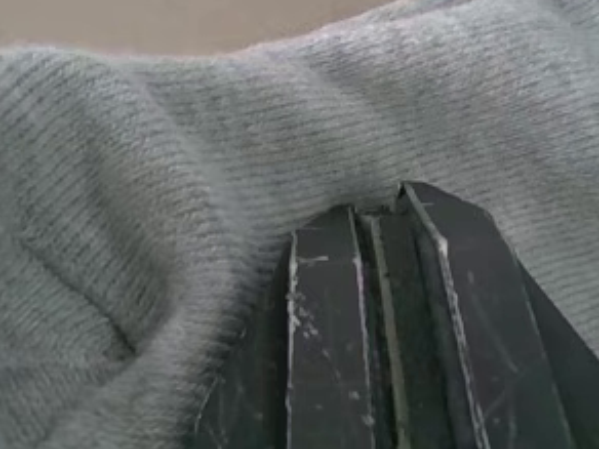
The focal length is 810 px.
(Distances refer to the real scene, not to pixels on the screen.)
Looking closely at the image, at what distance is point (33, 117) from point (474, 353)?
1.93 inches

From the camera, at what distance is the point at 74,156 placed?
0.082 m

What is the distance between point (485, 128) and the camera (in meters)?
0.099

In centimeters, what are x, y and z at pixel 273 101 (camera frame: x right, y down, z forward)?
(-0.3, -1.4, 9.2)

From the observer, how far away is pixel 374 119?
0.312 ft

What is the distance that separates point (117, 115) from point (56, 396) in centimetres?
2.9

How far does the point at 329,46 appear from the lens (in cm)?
9.9

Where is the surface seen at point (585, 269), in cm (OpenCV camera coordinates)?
(3.5, 0.5, 9.8)

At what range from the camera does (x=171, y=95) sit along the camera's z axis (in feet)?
0.292

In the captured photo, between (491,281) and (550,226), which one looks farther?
(550,226)

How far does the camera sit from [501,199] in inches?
3.88

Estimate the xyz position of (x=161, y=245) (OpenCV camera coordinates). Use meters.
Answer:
(-0.014, 0.002, 0.082)

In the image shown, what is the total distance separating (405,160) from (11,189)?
4.4cm

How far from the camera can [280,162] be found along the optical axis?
0.292ft

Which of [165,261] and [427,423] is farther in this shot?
[165,261]

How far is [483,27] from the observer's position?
0.340 ft

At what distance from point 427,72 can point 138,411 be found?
5.3cm

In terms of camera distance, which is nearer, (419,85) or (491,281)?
(491,281)

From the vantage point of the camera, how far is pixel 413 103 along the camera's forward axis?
0.097m

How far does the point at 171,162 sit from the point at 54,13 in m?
0.060
